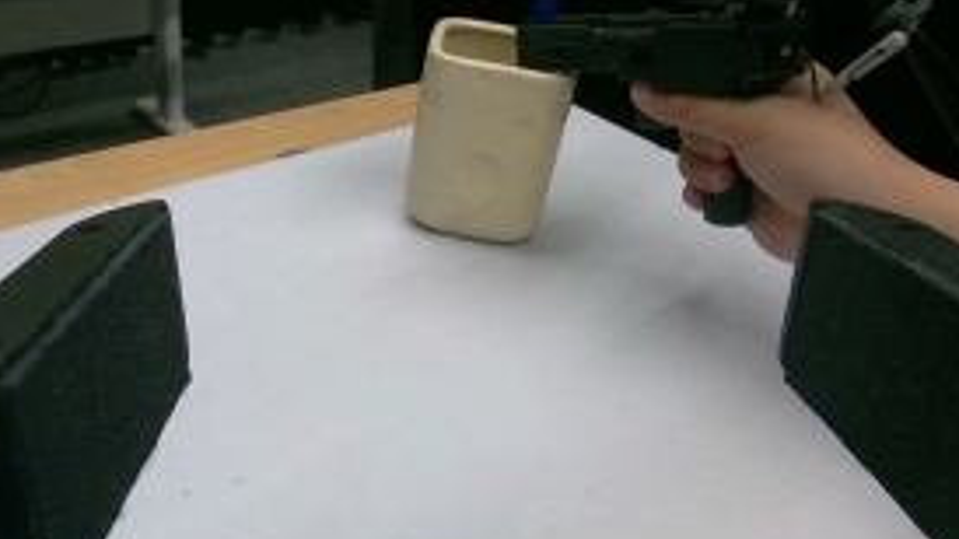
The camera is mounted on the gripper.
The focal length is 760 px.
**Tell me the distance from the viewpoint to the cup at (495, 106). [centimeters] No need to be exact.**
I'd estimate 40 centimeters.

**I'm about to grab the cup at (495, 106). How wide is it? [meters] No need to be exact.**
Something like 0.08 meters.

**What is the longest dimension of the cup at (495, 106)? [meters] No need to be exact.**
My estimate is 0.13 meters.

